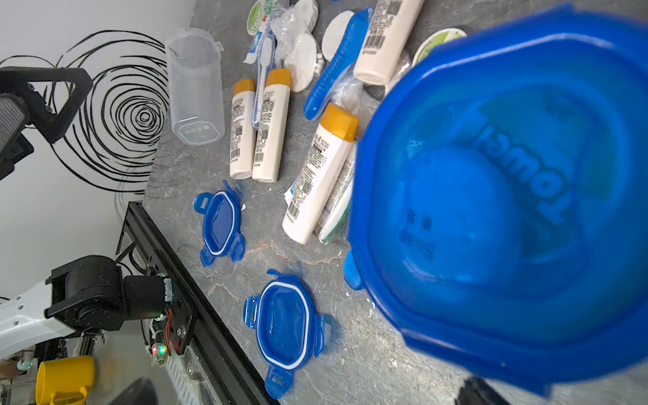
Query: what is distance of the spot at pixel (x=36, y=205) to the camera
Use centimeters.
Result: Looks like 61.9 cm.
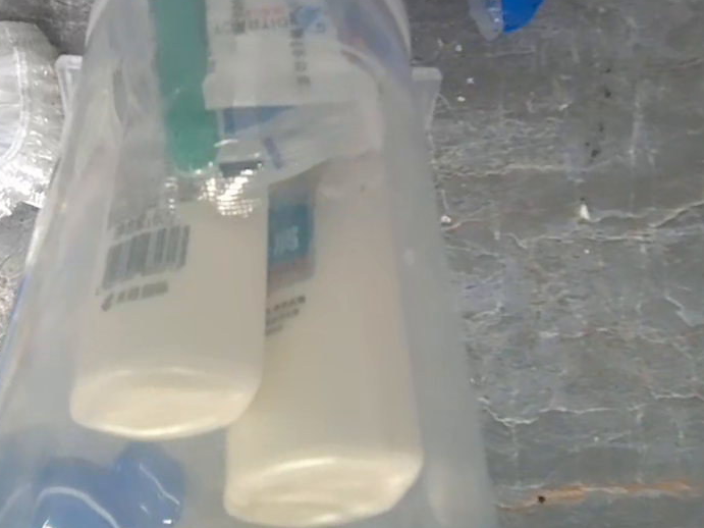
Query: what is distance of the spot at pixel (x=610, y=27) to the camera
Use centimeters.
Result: Looks like 20.7 cm.
